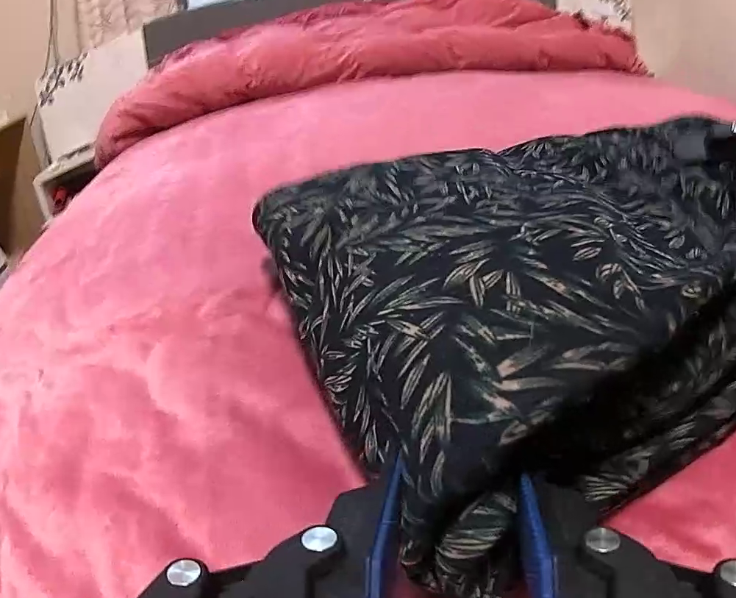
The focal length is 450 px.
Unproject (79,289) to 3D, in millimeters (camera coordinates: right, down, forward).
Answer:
(-270, -16, 356)

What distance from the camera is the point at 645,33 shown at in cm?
176.6

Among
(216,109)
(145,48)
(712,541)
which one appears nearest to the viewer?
(712,541)

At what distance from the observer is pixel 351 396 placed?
149 mm

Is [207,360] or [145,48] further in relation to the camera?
[145,48]

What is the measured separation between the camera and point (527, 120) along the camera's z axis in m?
0.592

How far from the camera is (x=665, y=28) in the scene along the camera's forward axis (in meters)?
1.610

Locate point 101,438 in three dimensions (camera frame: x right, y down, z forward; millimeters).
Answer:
(-145, 67, 201)

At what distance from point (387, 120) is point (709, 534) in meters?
0.653

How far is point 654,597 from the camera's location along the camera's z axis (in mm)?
50

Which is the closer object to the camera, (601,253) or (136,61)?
(601,253)

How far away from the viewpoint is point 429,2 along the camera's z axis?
4.854 ft

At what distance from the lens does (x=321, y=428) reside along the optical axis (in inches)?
7.53

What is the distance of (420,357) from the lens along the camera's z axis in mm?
128

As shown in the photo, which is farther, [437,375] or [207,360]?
[207,360]

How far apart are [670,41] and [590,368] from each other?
2443 millimetres

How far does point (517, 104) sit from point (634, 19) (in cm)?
200.6

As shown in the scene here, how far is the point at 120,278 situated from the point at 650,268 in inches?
14.96

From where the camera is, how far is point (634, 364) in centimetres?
10.7

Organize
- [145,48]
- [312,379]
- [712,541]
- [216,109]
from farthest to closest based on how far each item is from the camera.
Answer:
[145,48], [216,109], [312,379], [712,541]

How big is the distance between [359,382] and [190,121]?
3.719ft

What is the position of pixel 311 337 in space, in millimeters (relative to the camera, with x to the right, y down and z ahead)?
(-23, 15, 185)

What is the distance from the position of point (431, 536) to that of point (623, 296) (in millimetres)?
90
